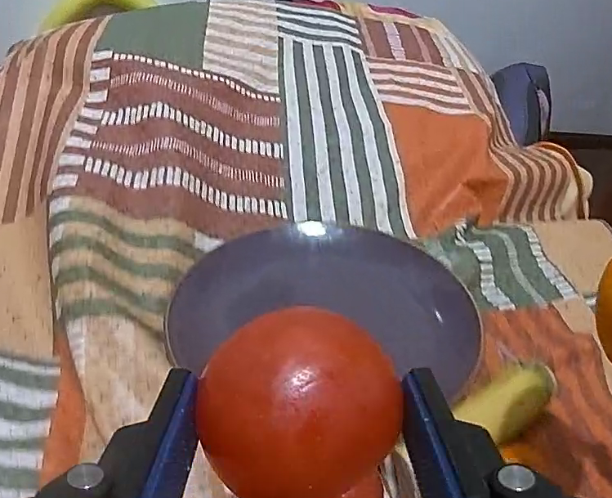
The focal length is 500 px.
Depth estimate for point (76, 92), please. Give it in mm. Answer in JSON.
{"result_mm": 414}
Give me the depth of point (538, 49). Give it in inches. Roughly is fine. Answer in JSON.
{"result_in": 61}
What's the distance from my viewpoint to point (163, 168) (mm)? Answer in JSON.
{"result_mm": 369}
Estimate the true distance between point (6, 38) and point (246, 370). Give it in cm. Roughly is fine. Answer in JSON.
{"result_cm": 131}
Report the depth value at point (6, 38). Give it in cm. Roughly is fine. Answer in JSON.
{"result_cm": 103}
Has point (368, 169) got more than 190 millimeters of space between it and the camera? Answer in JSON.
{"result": true}
